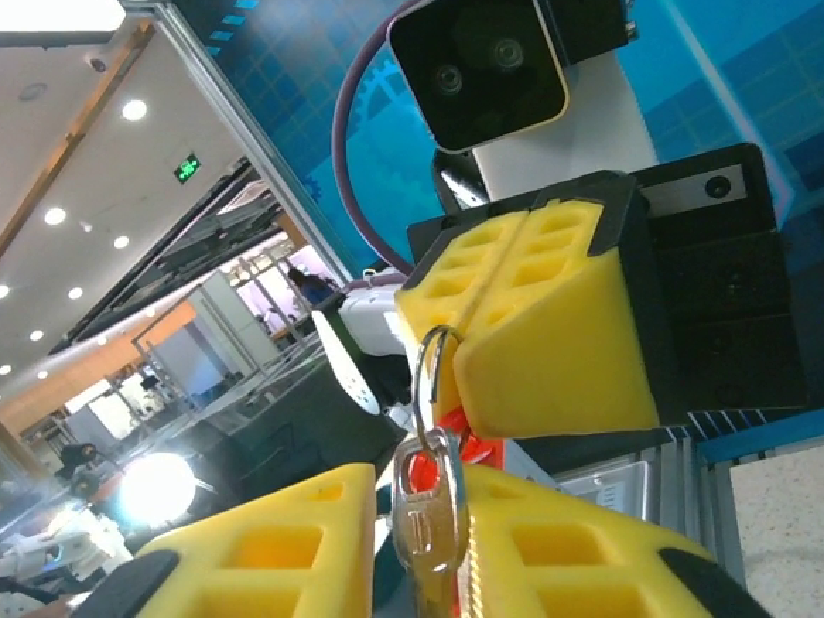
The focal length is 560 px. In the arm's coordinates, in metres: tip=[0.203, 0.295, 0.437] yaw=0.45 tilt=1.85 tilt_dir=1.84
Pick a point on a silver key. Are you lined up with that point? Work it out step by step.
Silver key: at (426, 502)
Where the gripper would land, going straight down: (413, 490)
Error right in the image ~ 0.004 m
Error up in the image ~ -0.008 m
Image right, in the arm's axes = (cos(yaw), sin(yaw)) = (cos(0.45), sin(0.45)) = (0.900, 0.435)
Image up, in the arm's axes = (-sin(yaw), cos(yaw)) = (-0.435, 0.900)
Move = error right * image right + error up * image up = 0.004 * (0.900, 0.435) + (-0.008) * (-0.435, 0.900) = (0.007, -0.005) m
Goal = tip + move = (0.203, 0.295) + (0.007, -0.005) = (0.210, 0.290) m
Distance to move = sqrt(0.007**2 + (-0.005)**2) = 0.009 m
Lined up (within 0.02 m)? 0.009 < 0.02, so yes
